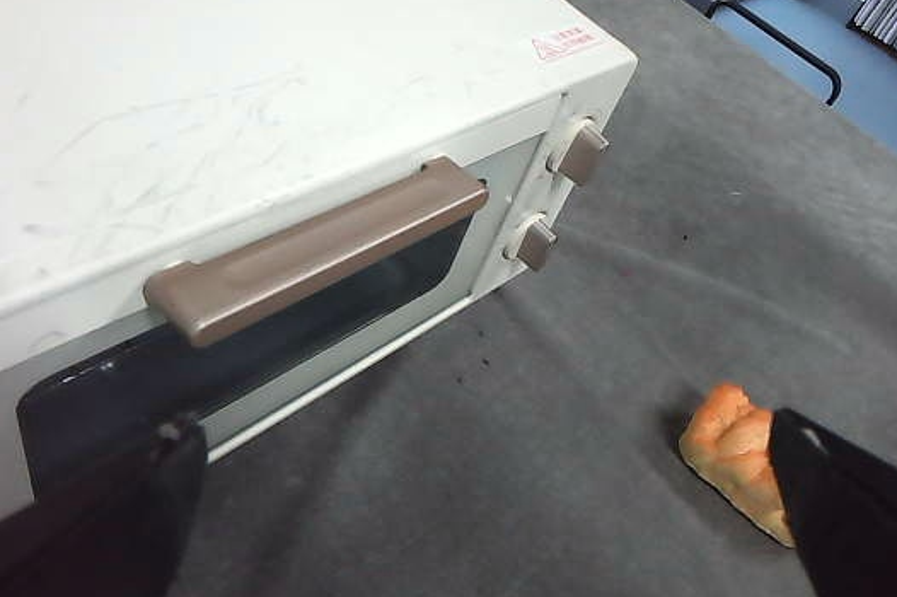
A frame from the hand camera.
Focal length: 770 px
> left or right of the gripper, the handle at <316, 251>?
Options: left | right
left
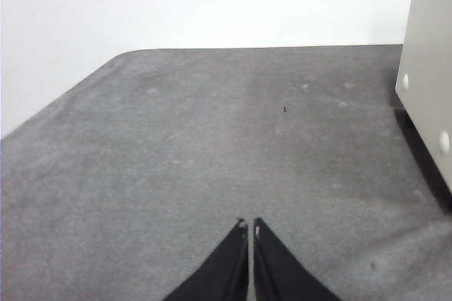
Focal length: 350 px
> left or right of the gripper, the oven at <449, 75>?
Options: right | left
right
